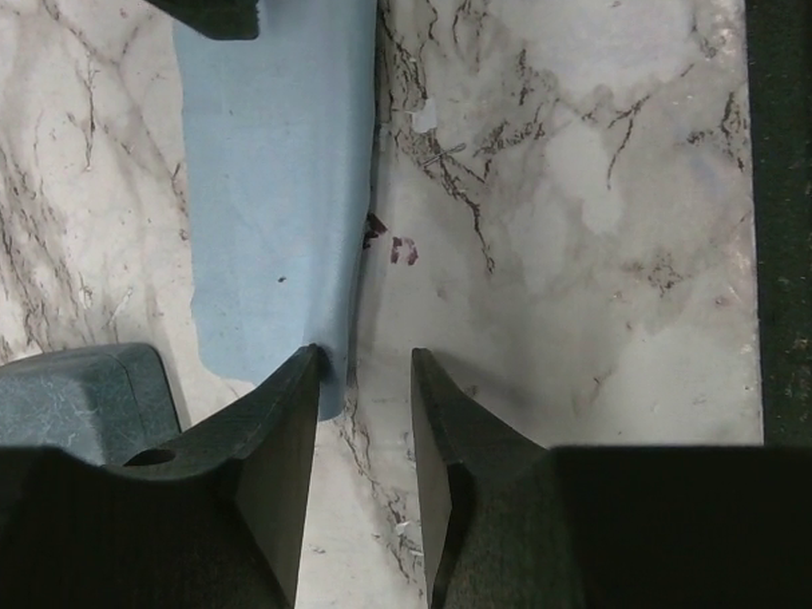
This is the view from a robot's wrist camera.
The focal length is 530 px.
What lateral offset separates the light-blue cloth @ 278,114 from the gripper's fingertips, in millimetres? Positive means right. -25
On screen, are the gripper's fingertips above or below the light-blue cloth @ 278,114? below
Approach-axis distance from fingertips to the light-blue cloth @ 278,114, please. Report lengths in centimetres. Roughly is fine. 6
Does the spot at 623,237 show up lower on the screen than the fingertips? no
